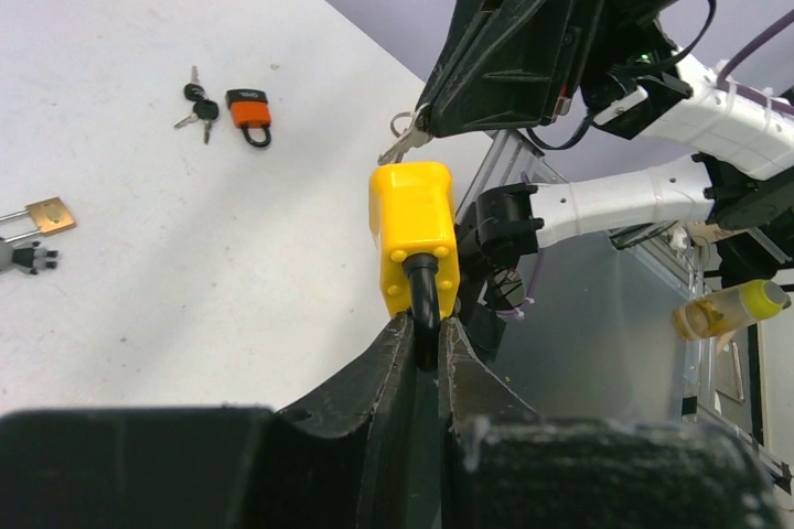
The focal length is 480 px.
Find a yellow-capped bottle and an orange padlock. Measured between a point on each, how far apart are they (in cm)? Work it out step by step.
Yellow-capped bottle: at (751, 302), depth ≈ 76.8 cm
Orange padlock: at (247, 104), depth ≈ 56.7 cm
Difference across the image ≈ 77.5 cm
Depth difference = 76.8 − 56.7 = 20.1 cm
Straight-line distance = √(difference across the image² + depth difference²) = √(77.5² + 20.1²) = 80.1 cm
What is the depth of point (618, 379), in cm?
75.9
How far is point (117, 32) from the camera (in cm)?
53.8
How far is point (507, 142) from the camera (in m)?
0.83
